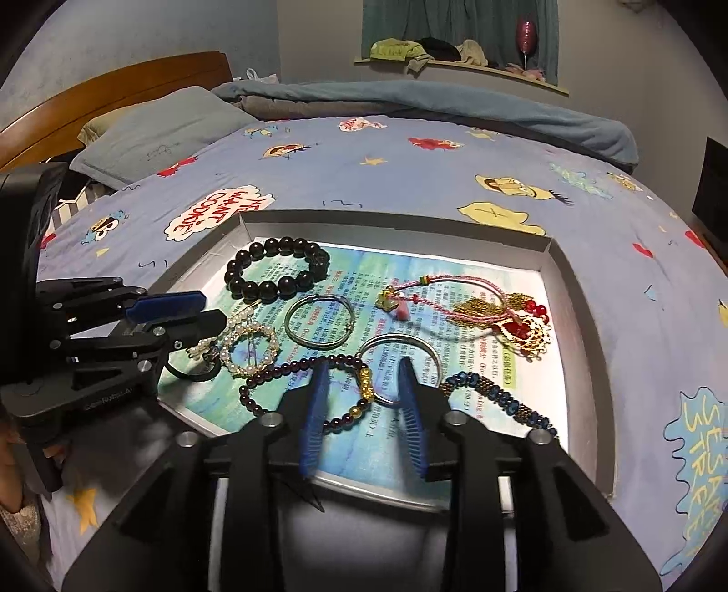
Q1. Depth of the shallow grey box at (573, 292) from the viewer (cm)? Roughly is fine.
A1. Seen from the camera, the shallow grey box at (573, 292) lies at a depth of 14cm.

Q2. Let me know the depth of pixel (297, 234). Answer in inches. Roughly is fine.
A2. The depth of pixel (297, 234) is 10in.

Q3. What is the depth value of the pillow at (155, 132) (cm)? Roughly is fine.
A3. In camera coordinates, the pillow at (155, 132) has a depth of 61cm.

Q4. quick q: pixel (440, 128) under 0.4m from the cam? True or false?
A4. False.

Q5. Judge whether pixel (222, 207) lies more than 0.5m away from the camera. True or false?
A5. False.

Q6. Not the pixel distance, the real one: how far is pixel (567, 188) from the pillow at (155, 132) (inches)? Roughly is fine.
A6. The distance separating pixel (567, 188) and the pillow at (155, 132) is roughly 45in.

